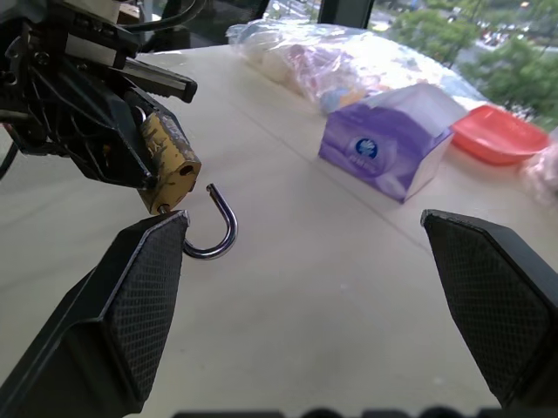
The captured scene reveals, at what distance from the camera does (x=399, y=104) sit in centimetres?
33.4

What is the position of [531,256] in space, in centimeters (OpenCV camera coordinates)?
(5.1, 1.0, 6.8)

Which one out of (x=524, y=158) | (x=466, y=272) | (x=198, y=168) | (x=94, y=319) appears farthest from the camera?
(x=524, y=158)

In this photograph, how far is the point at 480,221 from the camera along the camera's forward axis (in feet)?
0.265

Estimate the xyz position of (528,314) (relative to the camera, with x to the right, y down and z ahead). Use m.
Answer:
(0.046, 0.019, 0.062)

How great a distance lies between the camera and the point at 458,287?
8.3cm

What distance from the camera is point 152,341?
0.238 feet

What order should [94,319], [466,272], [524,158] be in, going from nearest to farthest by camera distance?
[94,319] < [466,272] < [524,158]

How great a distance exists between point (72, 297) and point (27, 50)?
10.9 centimetres

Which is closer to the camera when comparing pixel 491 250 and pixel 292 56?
pixel 491 250

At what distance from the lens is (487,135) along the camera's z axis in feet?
1.536

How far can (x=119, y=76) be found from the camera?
0.155 metres

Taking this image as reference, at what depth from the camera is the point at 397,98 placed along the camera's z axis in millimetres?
345

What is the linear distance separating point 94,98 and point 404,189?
0.288m

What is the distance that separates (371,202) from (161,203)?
25.7 cm

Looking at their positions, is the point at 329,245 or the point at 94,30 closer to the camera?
the point at 94,30

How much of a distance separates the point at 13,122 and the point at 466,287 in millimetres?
168

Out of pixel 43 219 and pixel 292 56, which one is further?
pixel 292 56

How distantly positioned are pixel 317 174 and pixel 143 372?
12.39 inches

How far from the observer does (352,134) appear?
35.2cm

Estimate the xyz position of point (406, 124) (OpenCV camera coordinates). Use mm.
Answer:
(122, -79, 319)

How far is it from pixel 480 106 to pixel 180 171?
0.499 metres

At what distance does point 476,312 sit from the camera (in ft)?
0.247
